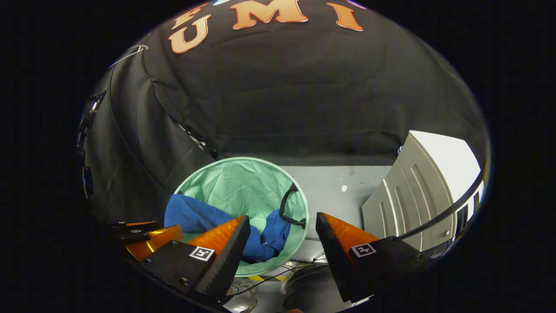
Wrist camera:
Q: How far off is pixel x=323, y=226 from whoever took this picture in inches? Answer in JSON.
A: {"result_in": 5.1}
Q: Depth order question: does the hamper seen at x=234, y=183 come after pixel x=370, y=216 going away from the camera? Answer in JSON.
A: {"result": false}
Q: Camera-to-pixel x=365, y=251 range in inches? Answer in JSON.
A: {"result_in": 2.6}
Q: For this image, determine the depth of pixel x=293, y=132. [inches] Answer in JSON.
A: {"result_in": 35.8}
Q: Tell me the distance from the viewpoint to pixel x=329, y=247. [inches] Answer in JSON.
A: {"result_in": 4.0}
